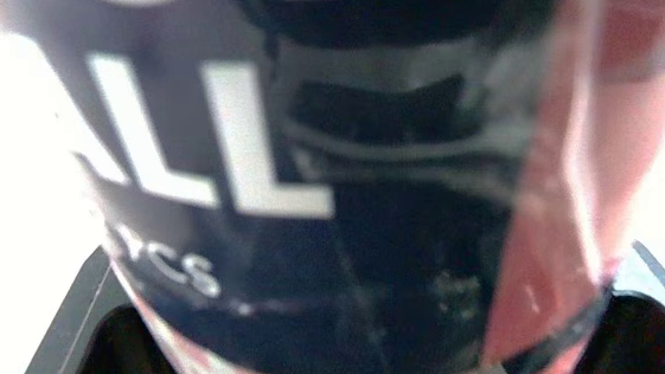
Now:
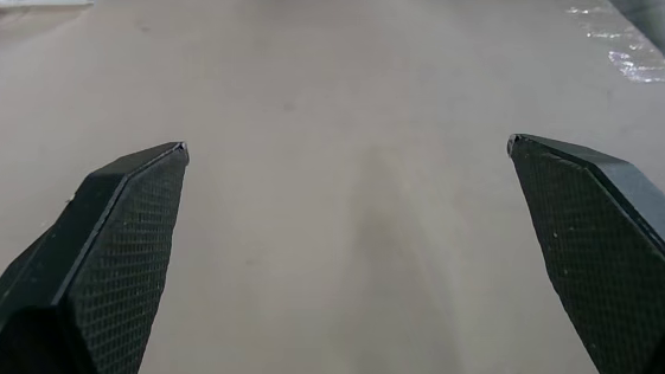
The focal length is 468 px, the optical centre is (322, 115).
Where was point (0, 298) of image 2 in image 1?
on the gripper
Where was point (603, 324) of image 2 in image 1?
on the gripper
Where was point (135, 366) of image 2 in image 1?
on the gripper
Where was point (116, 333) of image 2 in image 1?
on the gripper
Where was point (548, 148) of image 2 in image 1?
on the gripper
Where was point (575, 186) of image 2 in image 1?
on the gripper
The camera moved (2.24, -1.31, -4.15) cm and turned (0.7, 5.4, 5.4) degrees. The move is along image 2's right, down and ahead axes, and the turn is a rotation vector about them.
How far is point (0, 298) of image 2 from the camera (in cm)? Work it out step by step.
Match in image 1: it moves with the camera, so can't triangulate
Depth ≈ 5.6 cm
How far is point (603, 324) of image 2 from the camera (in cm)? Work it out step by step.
Match in image 1: it moves with the camera, so can't triangulate
Depth ≈ 6.9 cm
